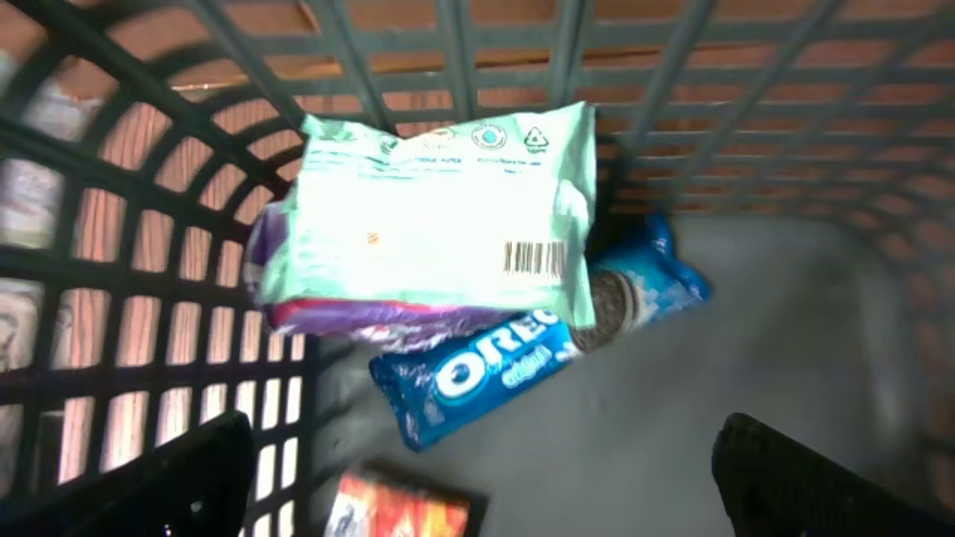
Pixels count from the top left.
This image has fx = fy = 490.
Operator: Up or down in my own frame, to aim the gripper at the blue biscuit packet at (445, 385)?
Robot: down
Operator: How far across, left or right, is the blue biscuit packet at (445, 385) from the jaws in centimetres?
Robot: 2.0 to the left
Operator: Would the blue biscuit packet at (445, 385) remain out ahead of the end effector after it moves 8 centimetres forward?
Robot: Yes
